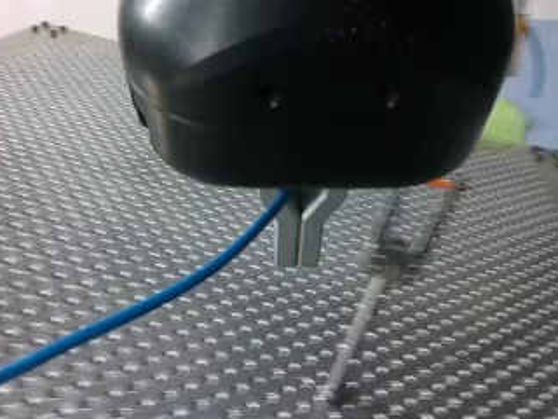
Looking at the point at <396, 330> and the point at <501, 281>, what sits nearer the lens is the point at <396, 330>.
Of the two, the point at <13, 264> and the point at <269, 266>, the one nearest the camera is the point at <13, 264>.
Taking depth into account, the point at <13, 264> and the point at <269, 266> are 195 millimetres apart.
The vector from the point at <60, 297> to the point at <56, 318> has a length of 19 millimetres.
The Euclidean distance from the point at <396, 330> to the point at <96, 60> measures 578 millimetres.
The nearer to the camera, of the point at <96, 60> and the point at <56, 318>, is the point at <56, 318>.
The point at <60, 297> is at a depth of 360 millimetres.
